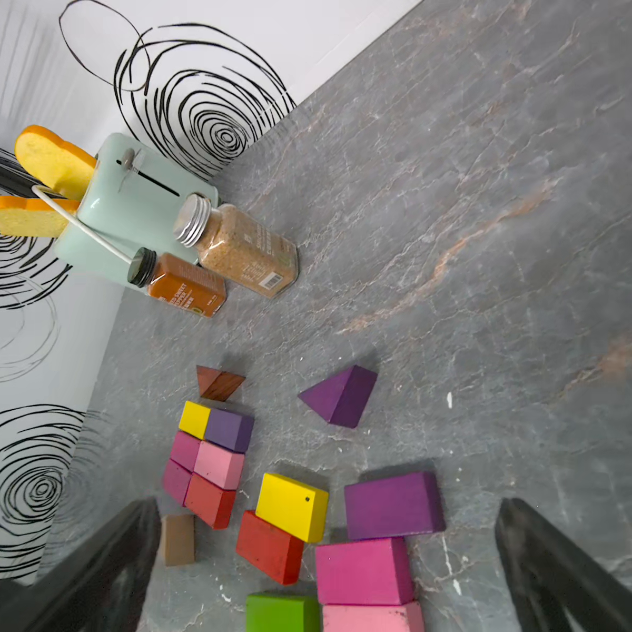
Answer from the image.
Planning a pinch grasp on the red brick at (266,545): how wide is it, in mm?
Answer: 33mm.
